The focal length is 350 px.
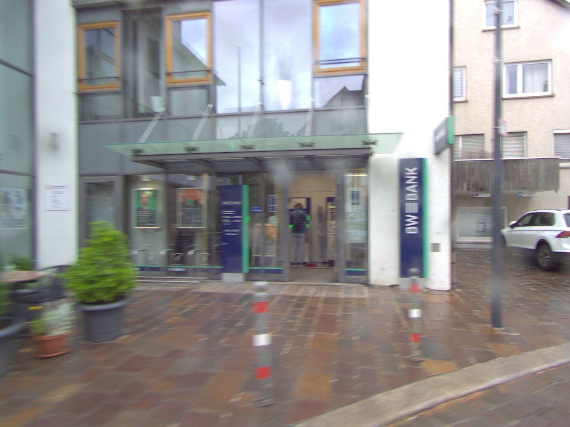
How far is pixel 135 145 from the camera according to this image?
6739 millimetres

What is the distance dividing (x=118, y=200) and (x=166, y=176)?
120 centimetres

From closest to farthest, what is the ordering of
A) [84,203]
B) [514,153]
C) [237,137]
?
[237,137] → [84,203] → [514,153]

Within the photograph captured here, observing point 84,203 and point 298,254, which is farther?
point 298,254

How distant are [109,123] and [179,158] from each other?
6.14 ft

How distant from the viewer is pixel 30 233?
8394 millimetres

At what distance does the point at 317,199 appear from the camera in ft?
34.7

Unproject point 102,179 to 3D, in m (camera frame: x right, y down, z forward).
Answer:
(-4.29, -0.76, 8.37)

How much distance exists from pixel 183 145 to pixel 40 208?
14.5 feet

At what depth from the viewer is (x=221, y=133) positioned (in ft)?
25.0

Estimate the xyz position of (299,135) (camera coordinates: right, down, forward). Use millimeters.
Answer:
(247, -1323, 6185)

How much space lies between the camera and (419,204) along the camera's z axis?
21.8 ft

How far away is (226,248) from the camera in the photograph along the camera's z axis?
7.25 metres

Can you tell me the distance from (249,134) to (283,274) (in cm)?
294

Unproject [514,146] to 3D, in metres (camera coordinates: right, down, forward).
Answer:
(9.45, -2.65, 14.24)

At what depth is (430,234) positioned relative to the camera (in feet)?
22.2

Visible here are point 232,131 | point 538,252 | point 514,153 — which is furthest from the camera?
point 514,153

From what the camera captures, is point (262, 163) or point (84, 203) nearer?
point (262, 163)

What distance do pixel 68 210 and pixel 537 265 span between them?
39.4 feet

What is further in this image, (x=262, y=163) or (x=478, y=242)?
(x=478, y=242)

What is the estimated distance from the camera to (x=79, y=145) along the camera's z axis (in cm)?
827

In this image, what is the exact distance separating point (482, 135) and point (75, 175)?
47.9 ft

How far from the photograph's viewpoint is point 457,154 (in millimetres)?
12916
